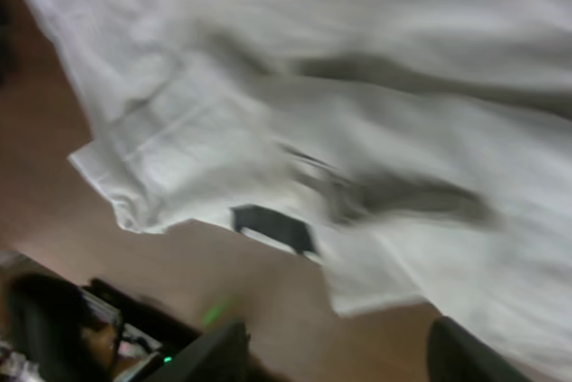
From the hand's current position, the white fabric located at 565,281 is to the right.
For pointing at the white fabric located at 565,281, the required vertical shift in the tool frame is down.
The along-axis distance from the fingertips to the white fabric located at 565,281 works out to 5.3 cm.
